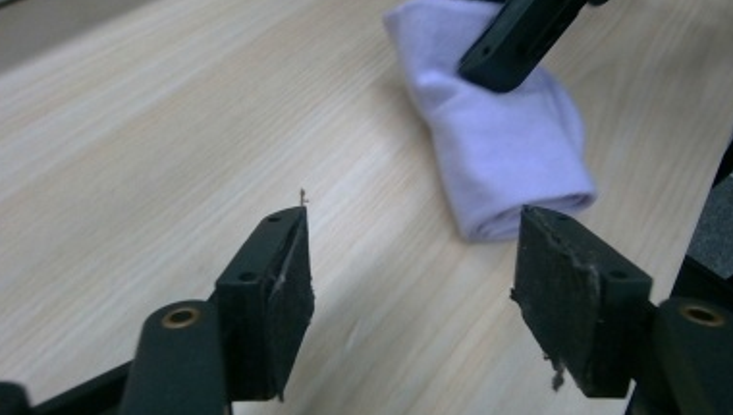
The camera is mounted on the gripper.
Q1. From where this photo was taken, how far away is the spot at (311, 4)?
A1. 0.196m.

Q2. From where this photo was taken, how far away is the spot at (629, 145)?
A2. 0.181m.

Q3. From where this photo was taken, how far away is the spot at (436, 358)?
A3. 0.128m.

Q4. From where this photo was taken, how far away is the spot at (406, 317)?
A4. 0.133m.

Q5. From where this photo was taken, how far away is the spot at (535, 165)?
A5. 0.141m.

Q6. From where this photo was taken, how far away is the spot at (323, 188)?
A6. 0.151m.

